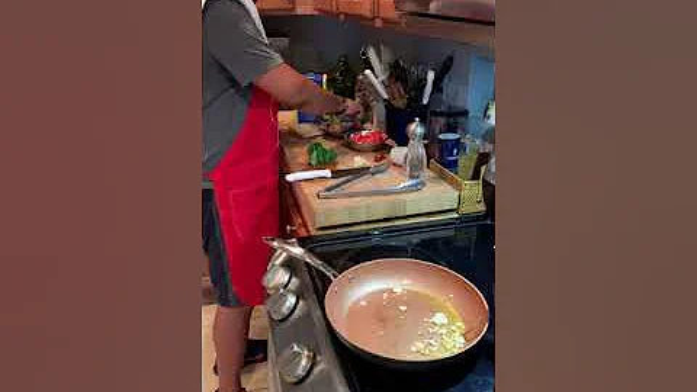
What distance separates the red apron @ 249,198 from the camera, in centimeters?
Its depth is about 241.0 cm.

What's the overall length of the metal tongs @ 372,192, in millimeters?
My estimate is 294 mm.

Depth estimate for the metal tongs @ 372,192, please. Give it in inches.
About 88.1 in.

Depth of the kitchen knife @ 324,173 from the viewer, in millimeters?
2436 mm or so.

